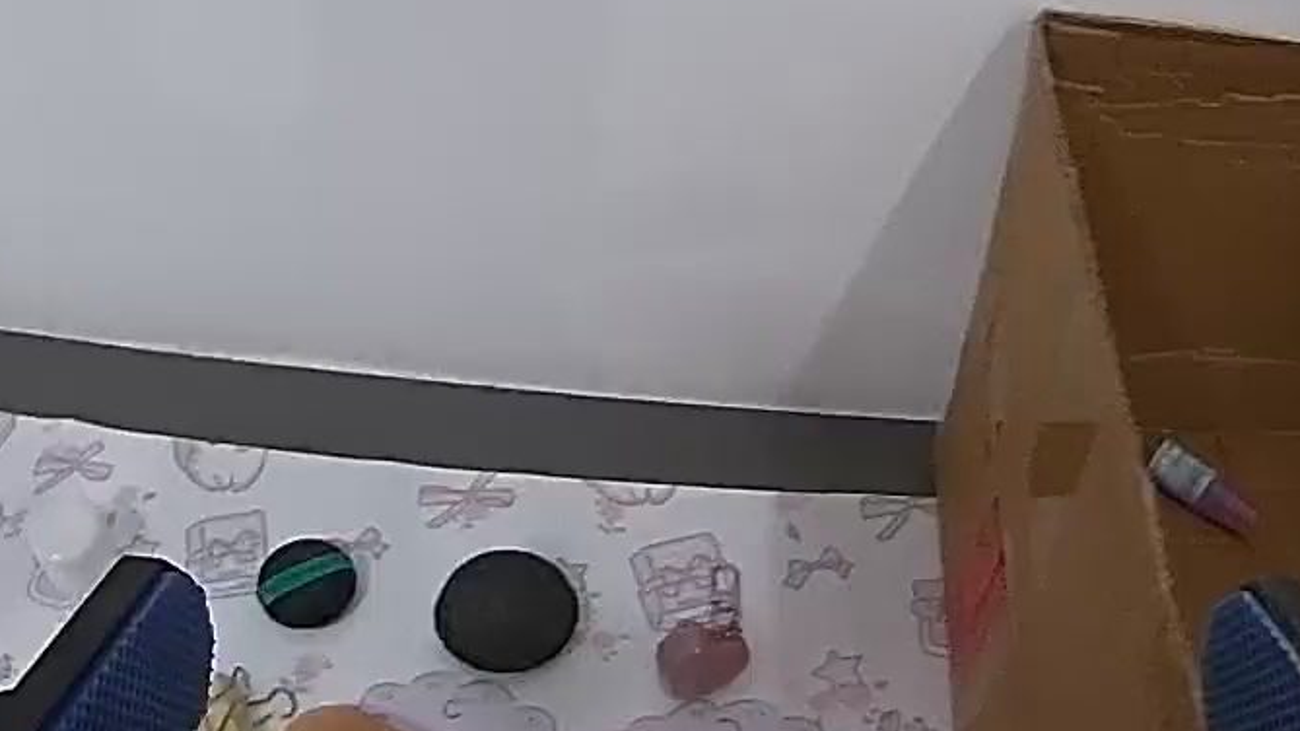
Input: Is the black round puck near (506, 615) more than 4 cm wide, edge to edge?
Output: Yes.
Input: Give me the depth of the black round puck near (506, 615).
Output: About 434 mm.
